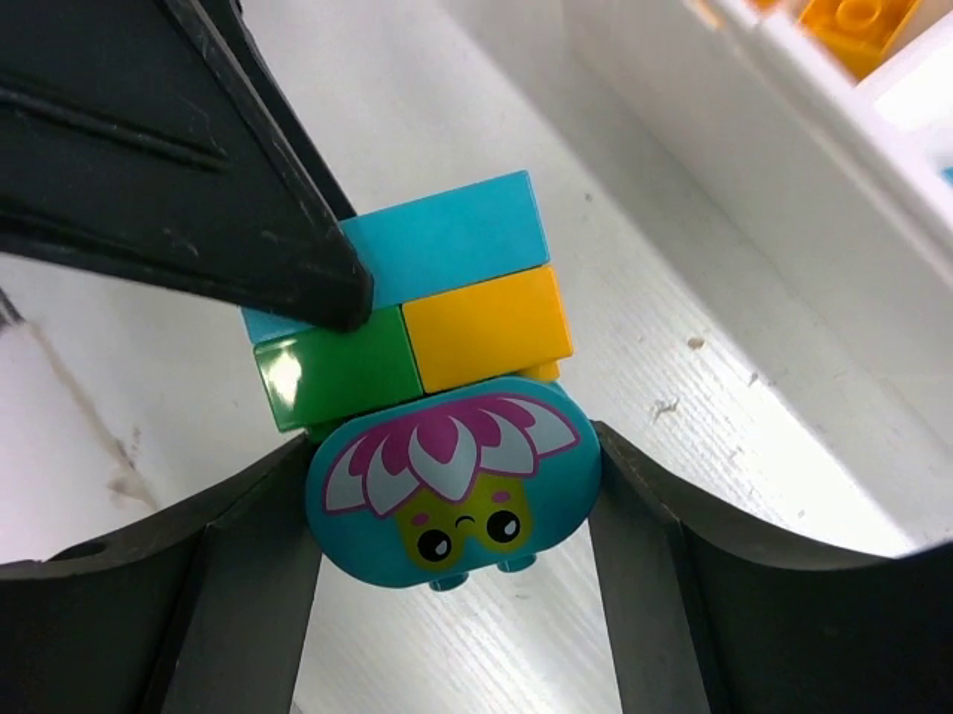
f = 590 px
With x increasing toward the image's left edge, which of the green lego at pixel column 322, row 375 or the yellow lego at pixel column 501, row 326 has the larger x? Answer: The green lego.
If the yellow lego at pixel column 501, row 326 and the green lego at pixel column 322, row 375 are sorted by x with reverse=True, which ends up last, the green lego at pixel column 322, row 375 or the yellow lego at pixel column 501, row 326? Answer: The green lego.
